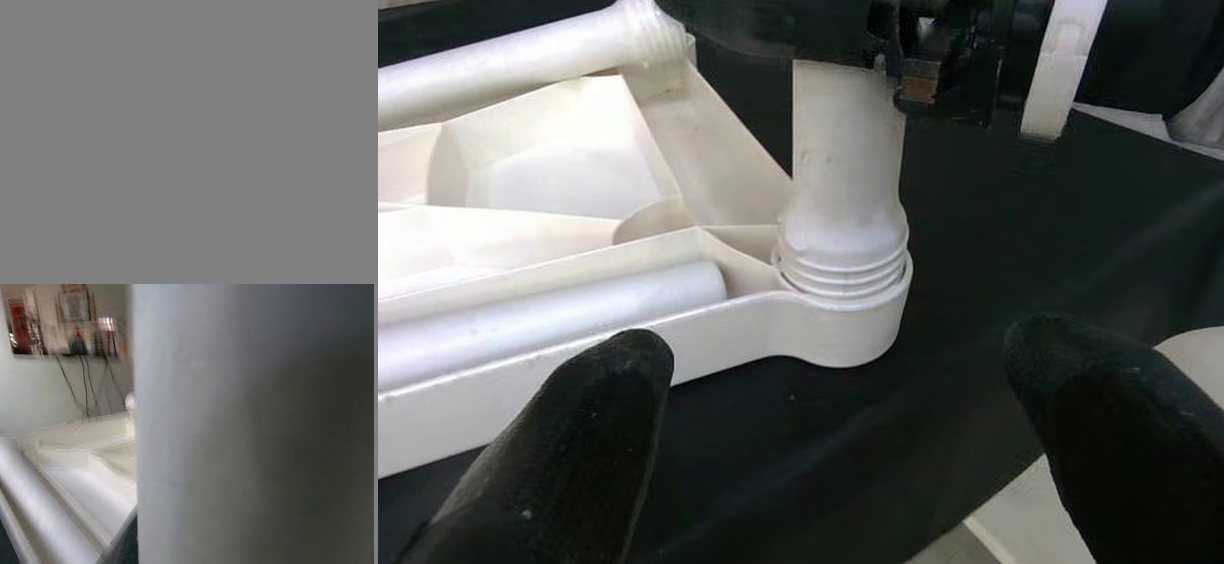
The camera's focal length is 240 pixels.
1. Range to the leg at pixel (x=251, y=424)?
About 62 mm.
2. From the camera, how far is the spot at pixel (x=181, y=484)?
About 73 mm.
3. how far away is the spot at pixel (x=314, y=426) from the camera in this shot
About 60 mm.
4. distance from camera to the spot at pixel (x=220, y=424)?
About 64 mm.
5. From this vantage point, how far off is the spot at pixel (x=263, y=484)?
About 63 mm.
